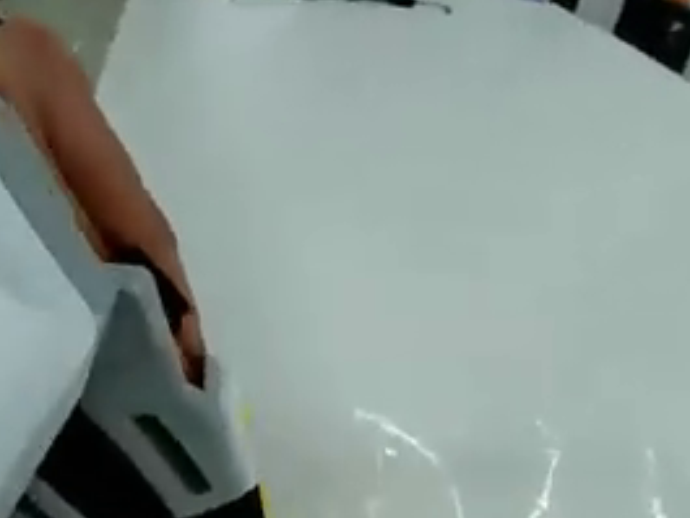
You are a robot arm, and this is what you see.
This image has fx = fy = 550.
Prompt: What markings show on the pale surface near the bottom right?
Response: There are bright, curved streaks of reflected light on it.

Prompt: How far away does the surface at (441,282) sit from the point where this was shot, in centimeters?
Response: 32.9 cm

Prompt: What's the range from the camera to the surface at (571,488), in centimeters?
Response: 22.5 cm

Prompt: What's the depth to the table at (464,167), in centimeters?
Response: 45.1 cm

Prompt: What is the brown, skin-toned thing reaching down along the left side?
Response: a person's arm

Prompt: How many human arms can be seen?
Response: one

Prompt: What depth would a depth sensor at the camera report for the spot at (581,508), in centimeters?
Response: 21.6 cm

